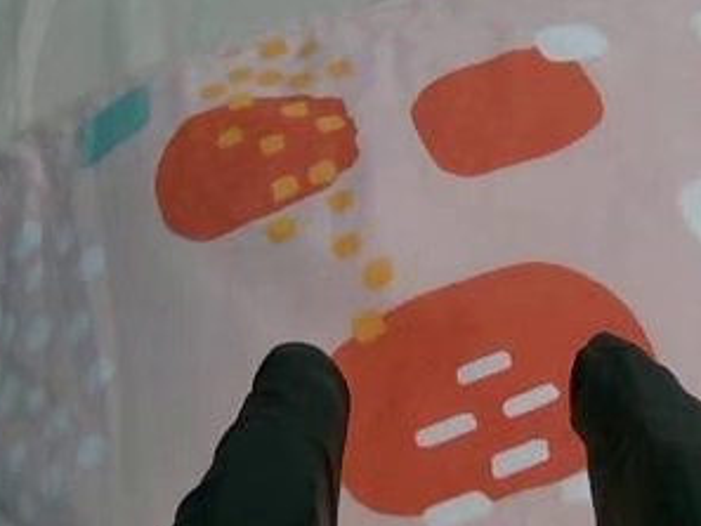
From the viewpoint of this shot, is the surface at <147, 288> under 0.6 m away?
(A) No
(B) Yes
=> B
Checking: how far is the surface at <130, 489> from my camera right now?
(A) 0.160 m
(B) 0.297 m
=> B
Depth of the surface at <397, 178> from the viewer?
(A) 0.205 m
(B) 0.310 m
=> B
I'm checking: the surface at <546, 416> further than 0.3 m from the camera?
(A) Yes
(B) No
=> B
Work out how far the surface at <237, 8> is from the camera's viewpoint.
(A) 1.224 m
(B) 0.619 m
=> B
From the camera, how far is the surface at <201, 284>?
(A) 0.465 m
(B) 0.312 m
=> B
